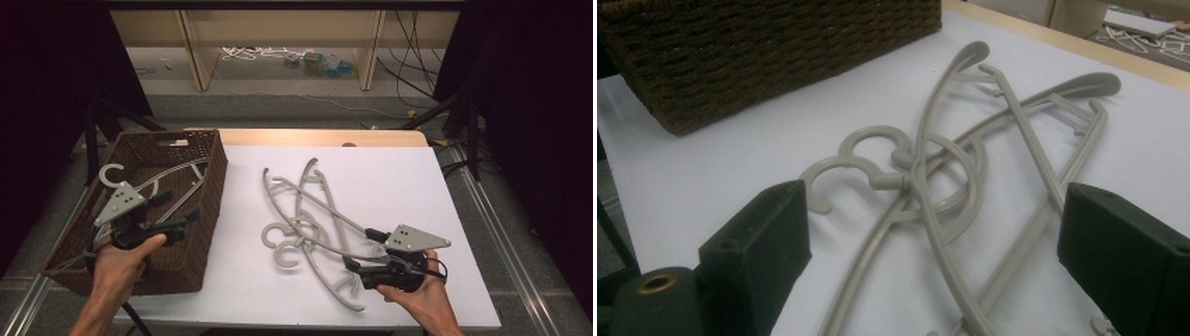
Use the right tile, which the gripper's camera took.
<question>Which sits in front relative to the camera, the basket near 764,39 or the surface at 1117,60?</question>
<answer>The basket near 764,39</answer>
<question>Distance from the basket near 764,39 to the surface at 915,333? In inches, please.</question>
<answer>12.2 in</answer>
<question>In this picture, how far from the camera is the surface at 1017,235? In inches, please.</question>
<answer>9.6 in</answer>
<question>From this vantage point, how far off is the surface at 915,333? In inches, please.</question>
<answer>7.8 in</answer>
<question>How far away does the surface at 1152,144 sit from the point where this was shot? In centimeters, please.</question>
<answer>30.3 cm</answer>
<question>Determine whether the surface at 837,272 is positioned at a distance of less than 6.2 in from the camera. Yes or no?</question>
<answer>No</answer>
